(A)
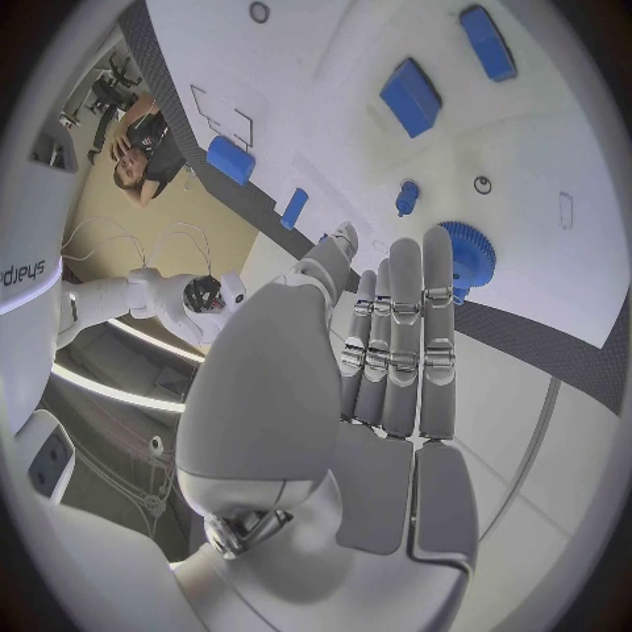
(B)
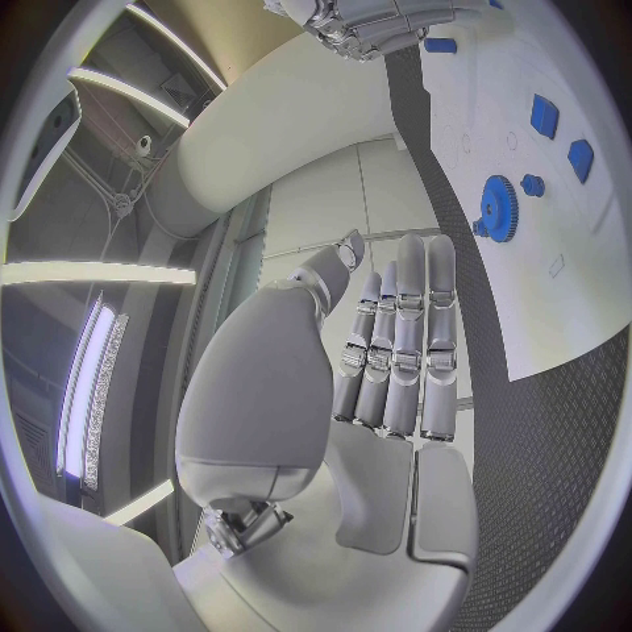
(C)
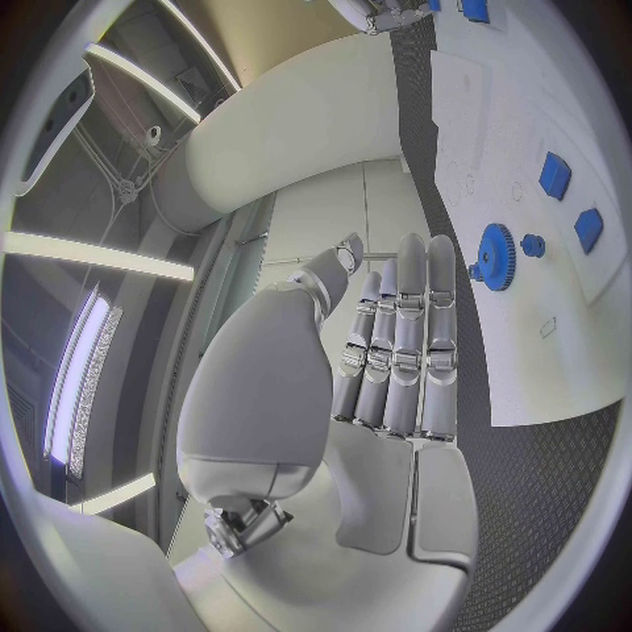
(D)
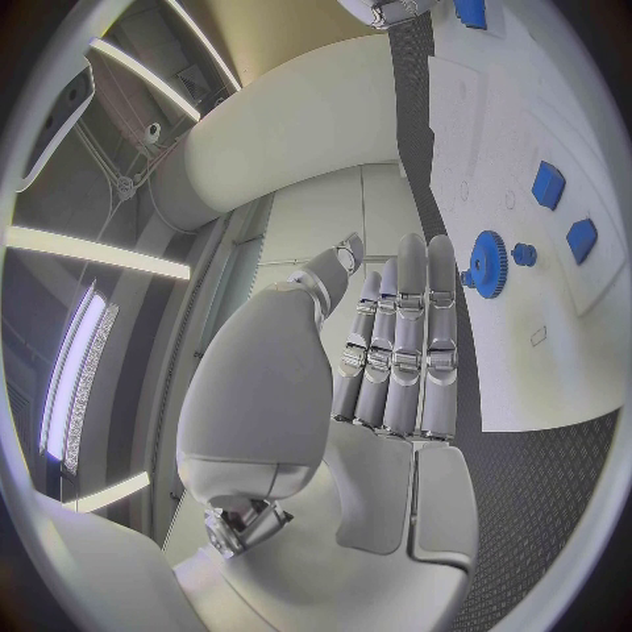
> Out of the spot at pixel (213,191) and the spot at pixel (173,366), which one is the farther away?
the spot at pixel (173,366)
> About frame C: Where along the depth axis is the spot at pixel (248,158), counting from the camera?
1080 millimetres
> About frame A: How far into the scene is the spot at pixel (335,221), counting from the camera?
208 millimetres
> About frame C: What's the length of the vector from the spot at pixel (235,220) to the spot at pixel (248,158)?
840 millimetres
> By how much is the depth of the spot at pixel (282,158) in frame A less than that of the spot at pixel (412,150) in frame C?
239 millimetres
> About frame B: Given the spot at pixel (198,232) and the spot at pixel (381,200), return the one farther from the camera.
the spot at pixel (198,232)
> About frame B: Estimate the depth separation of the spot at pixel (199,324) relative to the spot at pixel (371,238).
559 millimetres
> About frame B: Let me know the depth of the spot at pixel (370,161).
1187 millimetres
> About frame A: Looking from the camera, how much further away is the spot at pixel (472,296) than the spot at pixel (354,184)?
26 millimetres
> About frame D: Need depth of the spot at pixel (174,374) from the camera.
1528 millimetres
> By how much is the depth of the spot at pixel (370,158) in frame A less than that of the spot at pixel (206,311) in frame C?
1621 millimetres
